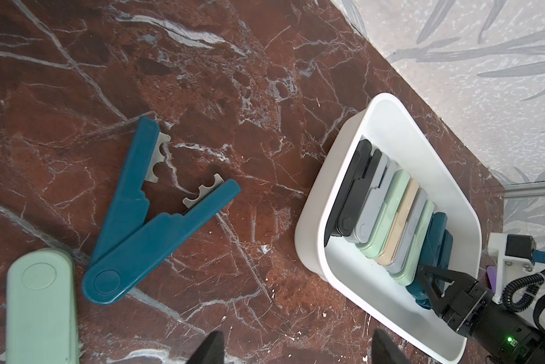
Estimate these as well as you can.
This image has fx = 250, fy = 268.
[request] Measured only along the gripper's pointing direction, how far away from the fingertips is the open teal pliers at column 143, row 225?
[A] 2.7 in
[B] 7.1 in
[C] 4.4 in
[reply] [C] 4.4 in
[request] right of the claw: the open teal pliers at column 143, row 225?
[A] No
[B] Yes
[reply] [A] No
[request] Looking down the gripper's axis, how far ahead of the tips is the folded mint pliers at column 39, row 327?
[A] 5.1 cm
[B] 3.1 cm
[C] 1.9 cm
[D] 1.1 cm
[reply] [A] 5.1 cm
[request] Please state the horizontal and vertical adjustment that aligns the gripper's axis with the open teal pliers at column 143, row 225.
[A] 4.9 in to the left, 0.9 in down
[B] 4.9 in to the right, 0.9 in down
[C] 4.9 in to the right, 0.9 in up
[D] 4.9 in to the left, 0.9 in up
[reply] [A] 4.9 in to the left, 0.9 in down
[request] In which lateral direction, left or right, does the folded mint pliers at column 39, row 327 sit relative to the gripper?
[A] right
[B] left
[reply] [B] left
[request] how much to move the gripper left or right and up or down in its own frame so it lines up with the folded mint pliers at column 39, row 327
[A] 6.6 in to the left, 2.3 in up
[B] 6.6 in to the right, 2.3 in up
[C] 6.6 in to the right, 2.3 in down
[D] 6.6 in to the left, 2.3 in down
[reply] [D] 6.6 in to the left, 2.3 in down
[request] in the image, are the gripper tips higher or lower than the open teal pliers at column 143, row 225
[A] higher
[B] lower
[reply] [B] lower
